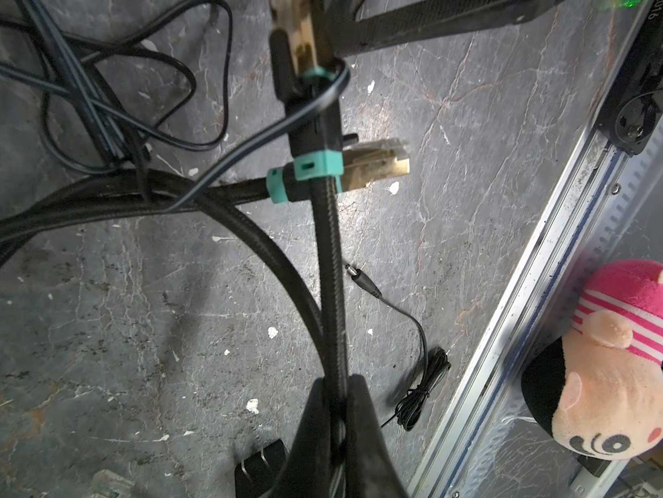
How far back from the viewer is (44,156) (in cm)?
11.0

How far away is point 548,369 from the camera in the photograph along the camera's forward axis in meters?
0.272

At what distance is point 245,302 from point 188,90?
102mm

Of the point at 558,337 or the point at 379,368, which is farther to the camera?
the point at 558,337

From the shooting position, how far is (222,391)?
17.6 cm

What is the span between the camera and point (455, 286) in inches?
8.81

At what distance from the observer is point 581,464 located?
19.32 inches

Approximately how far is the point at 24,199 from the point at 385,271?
18.1 centimetres

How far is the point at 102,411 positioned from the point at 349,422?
15.1 centimetres

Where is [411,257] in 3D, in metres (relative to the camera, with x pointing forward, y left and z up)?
(0.196, -0.057, -0.005)

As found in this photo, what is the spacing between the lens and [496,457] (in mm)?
353

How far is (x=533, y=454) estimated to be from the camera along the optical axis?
398 mm

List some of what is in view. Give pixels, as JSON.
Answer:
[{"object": "gold plug", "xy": [298, 38]}, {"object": "black braided cable", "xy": [330, 267]}]

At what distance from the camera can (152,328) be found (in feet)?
0.484

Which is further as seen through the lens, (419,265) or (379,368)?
(379,368)

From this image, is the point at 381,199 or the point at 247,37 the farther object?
the point at 381,199

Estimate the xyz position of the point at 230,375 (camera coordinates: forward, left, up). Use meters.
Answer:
(0.174, 0.061, -0.071)

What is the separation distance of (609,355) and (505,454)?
7.79 inches
